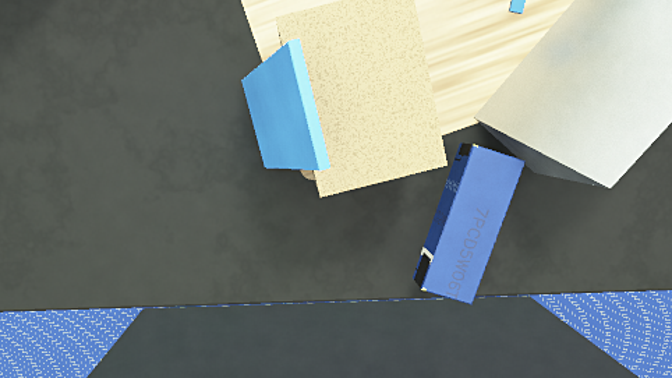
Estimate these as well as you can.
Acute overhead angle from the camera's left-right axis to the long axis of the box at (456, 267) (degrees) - 72 degrees
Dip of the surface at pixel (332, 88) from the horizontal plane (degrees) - 0 degrees
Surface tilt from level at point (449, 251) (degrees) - 0 degrees
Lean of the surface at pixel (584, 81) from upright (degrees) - 30 degrees
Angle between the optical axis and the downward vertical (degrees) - 7 degrees
